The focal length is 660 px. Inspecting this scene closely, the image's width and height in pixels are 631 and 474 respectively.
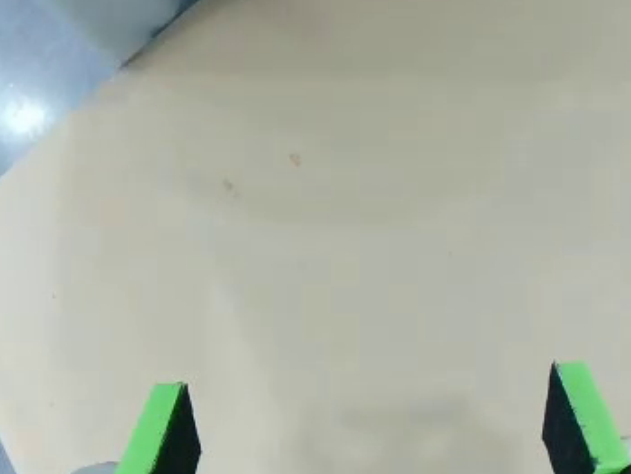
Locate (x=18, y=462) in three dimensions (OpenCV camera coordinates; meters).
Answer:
(-0.258, 0.204, 0.514)

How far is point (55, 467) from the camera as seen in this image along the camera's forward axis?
1.653 feet

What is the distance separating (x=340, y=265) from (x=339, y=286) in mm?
16

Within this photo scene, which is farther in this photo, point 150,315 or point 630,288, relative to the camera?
point 150,315

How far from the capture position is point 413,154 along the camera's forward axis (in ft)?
1.516

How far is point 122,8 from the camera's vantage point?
50.4 cm

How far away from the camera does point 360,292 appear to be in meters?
0.455

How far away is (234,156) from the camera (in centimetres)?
50.5

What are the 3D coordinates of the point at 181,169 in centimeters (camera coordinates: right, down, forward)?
(-10.8, -5.4, 51.7)

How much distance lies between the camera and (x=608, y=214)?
0.413 meters

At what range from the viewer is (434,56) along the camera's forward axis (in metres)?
0.471

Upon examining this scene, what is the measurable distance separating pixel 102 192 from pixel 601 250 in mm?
398

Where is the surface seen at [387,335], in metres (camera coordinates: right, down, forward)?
(0.050, 0.068, 0.444)

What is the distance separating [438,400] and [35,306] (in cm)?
35.0

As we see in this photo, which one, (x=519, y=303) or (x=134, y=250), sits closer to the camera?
(x=519, y=303)

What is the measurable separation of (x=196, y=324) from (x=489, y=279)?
218mm

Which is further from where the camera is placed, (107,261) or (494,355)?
(107,261)

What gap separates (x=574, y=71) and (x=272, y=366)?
0.304 m

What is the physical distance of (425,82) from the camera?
18.44 inches

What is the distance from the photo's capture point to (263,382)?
464 millimetres

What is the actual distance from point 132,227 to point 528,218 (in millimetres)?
309
